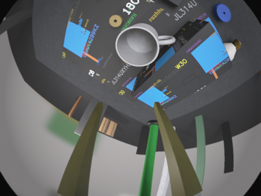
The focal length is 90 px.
The spot at pixel [187, 81] appears at a camera distance of seventeen centimetres.
The camera depth at the mug at [140, 44] is twenty-two centimetres.
In the real scene, the gear at [113, 21] and the mug at [140, 44] are separated by nine centimetres, point to point.
